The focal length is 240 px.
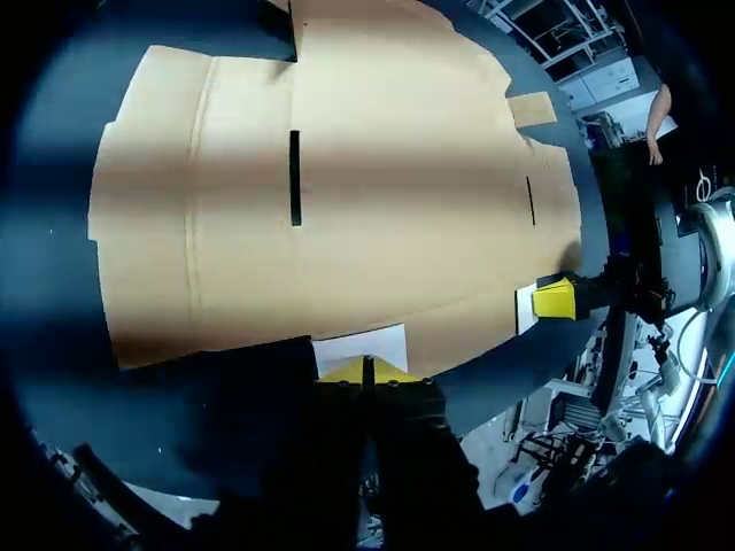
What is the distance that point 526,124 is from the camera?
6.44 inches

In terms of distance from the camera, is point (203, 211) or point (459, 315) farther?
point (459, 315)

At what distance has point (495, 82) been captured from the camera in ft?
0.603

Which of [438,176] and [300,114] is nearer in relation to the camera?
[300,114]

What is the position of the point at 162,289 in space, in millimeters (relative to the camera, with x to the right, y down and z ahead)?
(-85, 8, 72)

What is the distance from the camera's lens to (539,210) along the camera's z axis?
0.179 meters

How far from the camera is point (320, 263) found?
0.328 ft

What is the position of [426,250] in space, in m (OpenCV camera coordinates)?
(0.029, -0.009, 0.122)

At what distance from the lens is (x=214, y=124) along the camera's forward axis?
8.0 cm

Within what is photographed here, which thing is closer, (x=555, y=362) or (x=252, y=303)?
(x=252, y=303)

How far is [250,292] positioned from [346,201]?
5.7 cm

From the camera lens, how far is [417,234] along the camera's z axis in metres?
0.120

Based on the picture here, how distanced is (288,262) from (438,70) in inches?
7.51

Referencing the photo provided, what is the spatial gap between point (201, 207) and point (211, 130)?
38mm

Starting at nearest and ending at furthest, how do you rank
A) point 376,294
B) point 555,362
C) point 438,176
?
point 376,294 < point 438,176 < point 555,362

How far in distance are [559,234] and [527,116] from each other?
0.414 feet

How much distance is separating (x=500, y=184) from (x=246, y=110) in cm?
17.2

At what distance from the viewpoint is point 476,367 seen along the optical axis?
13.6cm

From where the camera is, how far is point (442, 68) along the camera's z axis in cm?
14.7

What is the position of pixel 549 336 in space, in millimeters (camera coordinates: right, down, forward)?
(175, 66, 182)

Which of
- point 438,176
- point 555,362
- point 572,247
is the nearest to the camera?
point 438,176

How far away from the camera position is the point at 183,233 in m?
0.077

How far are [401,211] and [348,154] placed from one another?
0.039m
